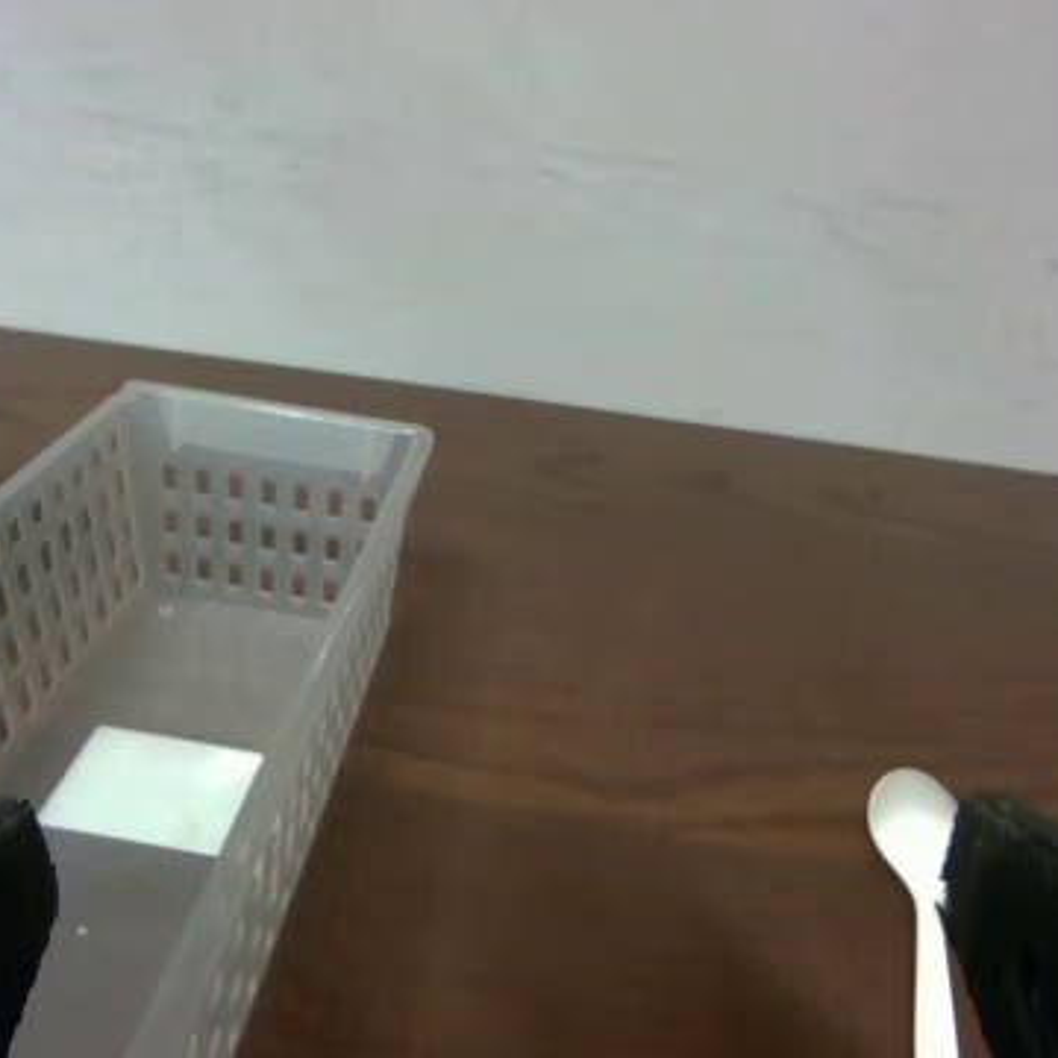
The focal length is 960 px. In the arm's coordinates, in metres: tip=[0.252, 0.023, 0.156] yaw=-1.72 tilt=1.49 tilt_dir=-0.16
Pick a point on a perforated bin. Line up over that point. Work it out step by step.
Perforated bin: pixel (107, 662)
Where the gripper would land: below the image
Gap right in the image ≈ -0.130 m
Gap up in the image ≈ 0.223 m
Image right, in the arm's axes = (cos(yaw), sin(yaw)) = (cos(-1.72), sin(-1.72)) = (-0.149, -0.989)
Image up, in the arm's axes = (-sin(yaw), cos(yaw)) = (0.989, -0.149)
Move = gap right × image right + gap up × image up = -0.130 × (-0.149, -0.989) + 0.223 × (0.989, -0.149) = (0.240, 0.095) m
New position = tip + move = (0.252, 0.023) + (0.240, 0.095) = (0.492, 0.118) m
Distance to move = √(0.240² + 0.095²) = 0.258 m
Lined up before moving (within 0.02 m)? 0.258 ≥ 0.02, so no
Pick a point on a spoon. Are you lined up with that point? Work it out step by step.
Spoon: pixel (909, 803)
Where the gripper would land: below the image
Gap right in the image ≈ 0.168 m
Gap up in the image ≈ 0.185 m
Image right, in the arm's axes = (cos(yaw), sin(yaw)) = (cos(-1.72), sin(-1.72)) = (-0.149, -0.989)
Image up, in the arm's axes = (-sin(yaw), cos(yaw)) = (0.989, -0.149)
Move = gap right × image right + gap up × image up = 0.168 × (-0.149, -0.989) + 0.185 × (0.989, -0.149) = (0.158, -0.194) m
New position = tip + move = (0.252, 0.023) + (0.158, -0.194) = (0.410, -0.171) m
Distance to move = √(0.158² + (-0.194)²) = 0.250 m
Lined up (within 0.02 m)? 0.250 ≥ 0.02, so no
